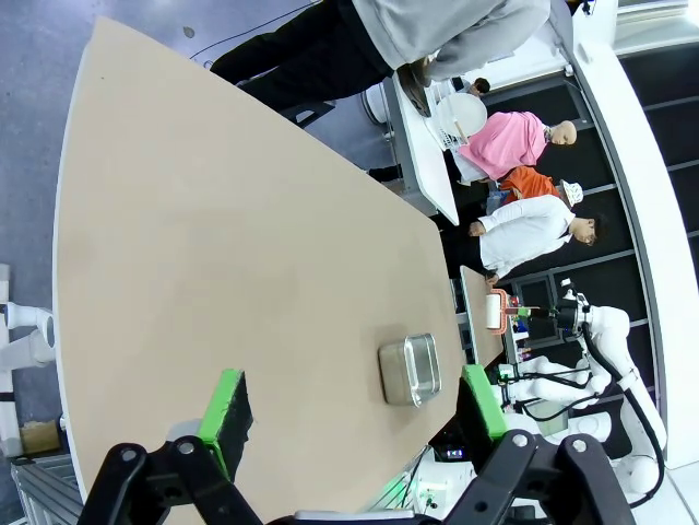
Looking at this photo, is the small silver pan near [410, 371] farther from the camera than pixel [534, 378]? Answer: no
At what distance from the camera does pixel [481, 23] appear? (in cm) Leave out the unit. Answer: 101.6
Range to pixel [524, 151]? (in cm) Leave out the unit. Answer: 250.7
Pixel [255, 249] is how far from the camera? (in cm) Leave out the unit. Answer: 45.2
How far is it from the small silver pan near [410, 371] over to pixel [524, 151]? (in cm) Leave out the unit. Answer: 239.4
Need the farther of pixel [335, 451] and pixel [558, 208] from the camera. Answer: pixel [558, 208]
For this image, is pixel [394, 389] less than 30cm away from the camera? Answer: no
